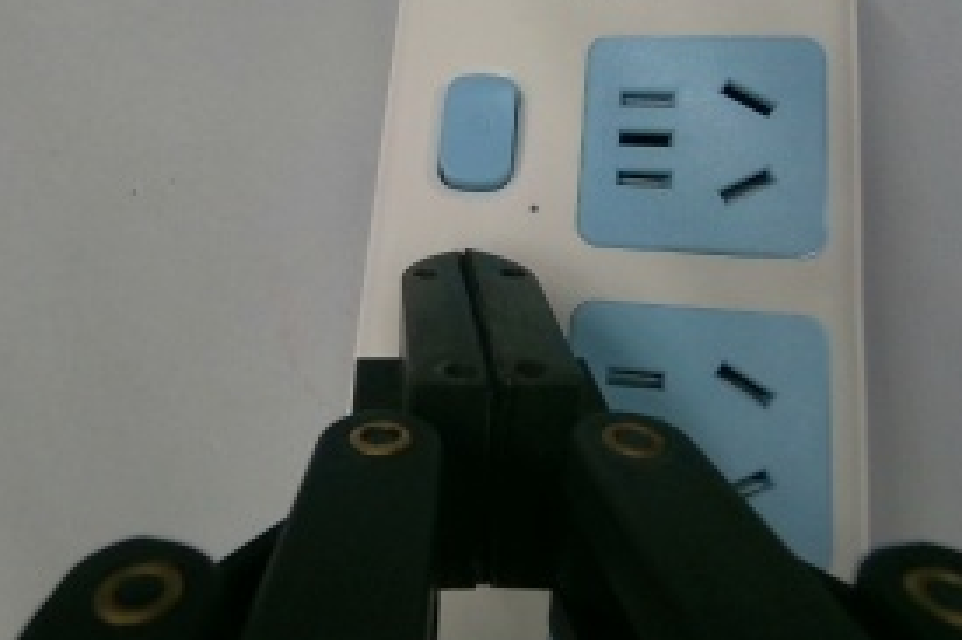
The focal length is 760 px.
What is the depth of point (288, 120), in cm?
15.8
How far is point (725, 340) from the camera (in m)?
0.104
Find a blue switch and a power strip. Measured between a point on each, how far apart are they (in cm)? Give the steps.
Blue switch: pixel (481, 113), depth ≈ 11.8 cm
Power strip: pixel (617, 145), depth ≈ 11.4 cm
Offset across the image ≈ 2.1 cm
Depth offset = 11.8 - 11.4 = 0.4 cm
Distance = √(offset across the image² + depth offset²) = √(2.1² + 0.4²) = 2.1 cm
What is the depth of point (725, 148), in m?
0.110
